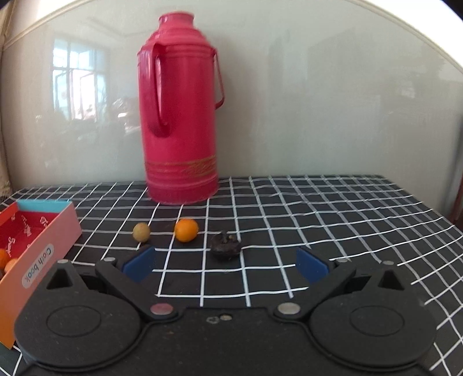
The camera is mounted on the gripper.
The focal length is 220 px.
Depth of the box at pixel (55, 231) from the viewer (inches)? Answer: 8.4
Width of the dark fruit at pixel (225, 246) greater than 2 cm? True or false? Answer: True.
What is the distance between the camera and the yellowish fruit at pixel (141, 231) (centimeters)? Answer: 26.9
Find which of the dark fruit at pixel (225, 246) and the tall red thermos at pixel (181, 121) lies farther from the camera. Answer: tall red thermos
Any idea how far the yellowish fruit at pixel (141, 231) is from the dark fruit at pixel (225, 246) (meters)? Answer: 0.114
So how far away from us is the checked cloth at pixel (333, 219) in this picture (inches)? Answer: 12.8
